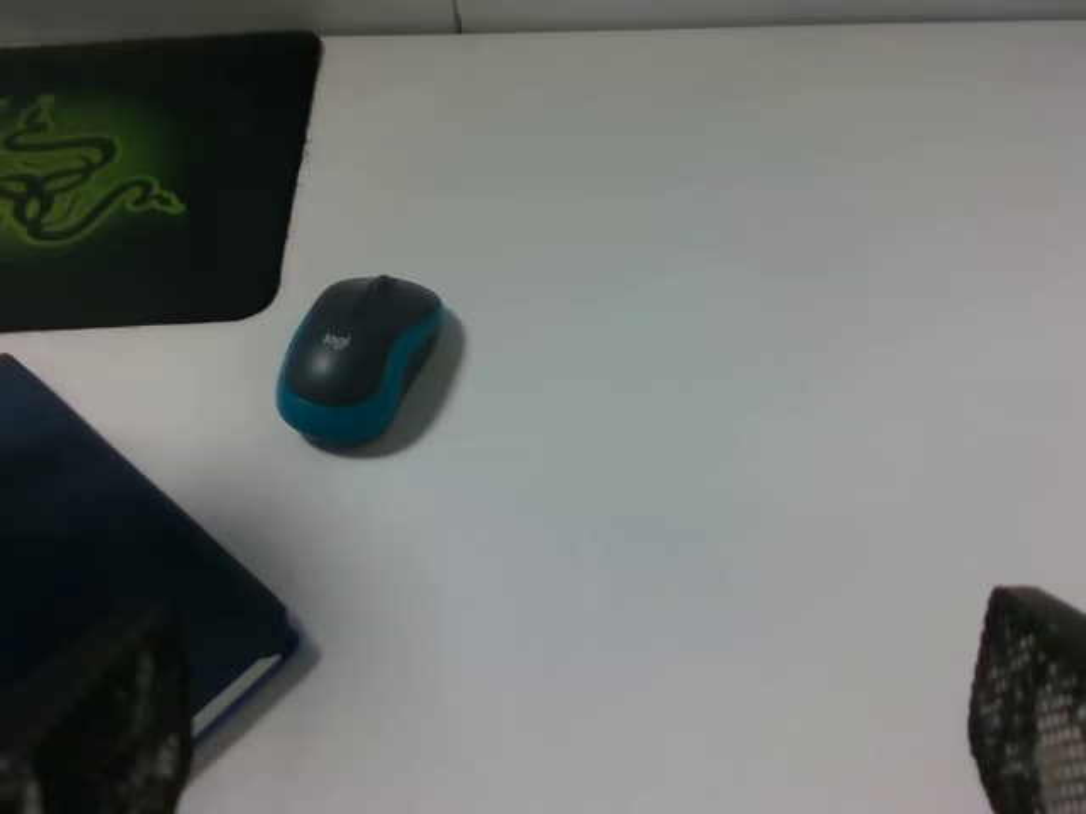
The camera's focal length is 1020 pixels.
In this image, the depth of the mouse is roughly 43 cm.
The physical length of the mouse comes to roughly 8 cm.
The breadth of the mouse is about 5 cm.
